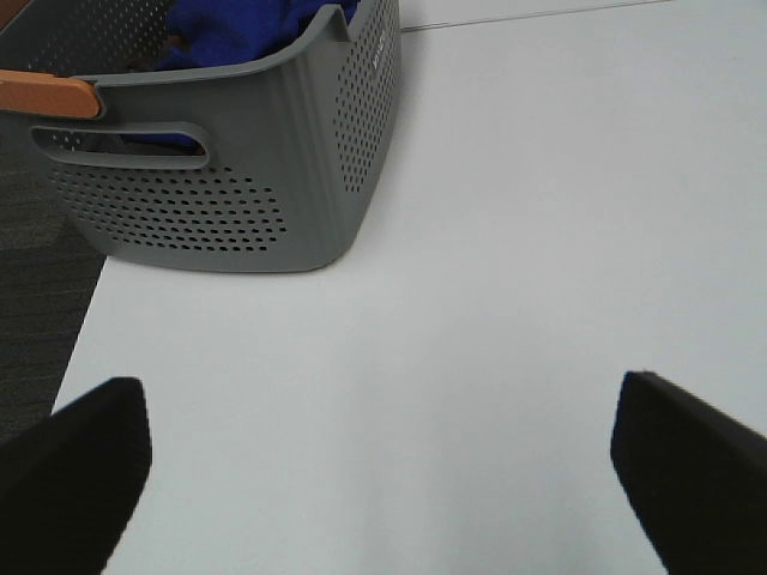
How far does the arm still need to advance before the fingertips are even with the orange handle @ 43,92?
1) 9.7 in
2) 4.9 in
1)
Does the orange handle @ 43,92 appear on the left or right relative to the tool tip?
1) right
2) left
2)
